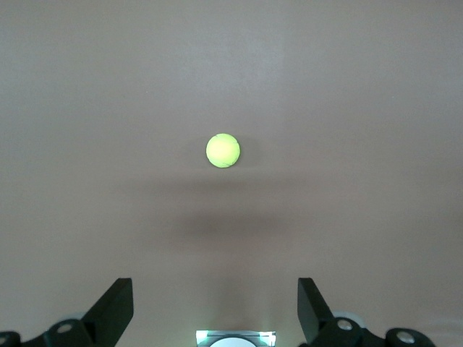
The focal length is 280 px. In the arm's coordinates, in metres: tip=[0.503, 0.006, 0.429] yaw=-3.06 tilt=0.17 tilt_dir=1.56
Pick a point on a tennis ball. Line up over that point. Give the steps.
Tennis ball: at (222, 148)
Spot straight below the gripper: (231, 158)
Gap right in the image ≈ -0.015 m
Gap up in the image ≈ 0.019 m
Image right, in the arm's axes = (cos(yaw), sin(yaw)) = (cos(-3.06), sin(-3.06)) = (-0.997, -0.082)
Image up, in the arm's axes = (-sin(yaw), cos(yaw)) = (0.082, -0.997)
Move = gap right × image right + gap up × image up = -0.015 × (-0.997, -0.082) + 0.019 × (0.082, -0.997) = (0.017, -0.018) m
Target = tip + move = (0.503, 0.006) + (0.017, -0.018) = (0.520, -0.012) m
Length of the move = √(0.017² + (-0.018)²) = 0.025 m
Lined up before moving (within 0.02 m)? 0.025 ≥ 0.02, so no
